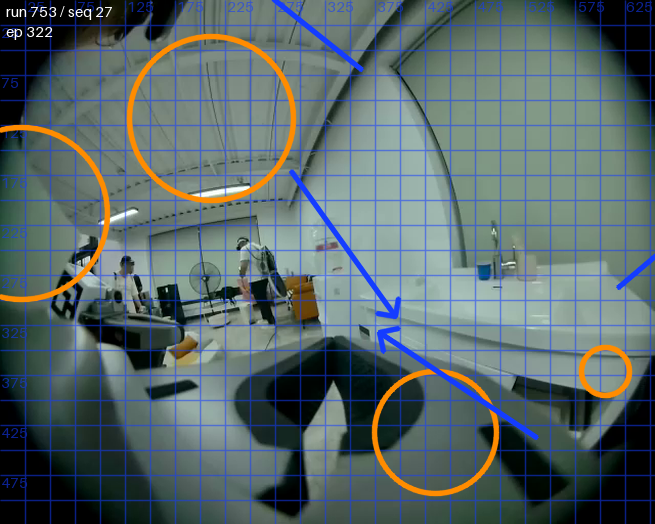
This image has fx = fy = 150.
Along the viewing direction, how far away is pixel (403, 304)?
Approx. 0.53 metres

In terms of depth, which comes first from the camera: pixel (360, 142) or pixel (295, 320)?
Pixel (360, 142)

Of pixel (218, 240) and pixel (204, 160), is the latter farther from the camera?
No

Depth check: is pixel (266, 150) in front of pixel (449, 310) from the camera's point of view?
No

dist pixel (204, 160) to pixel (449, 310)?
Approx. 3.40 metres

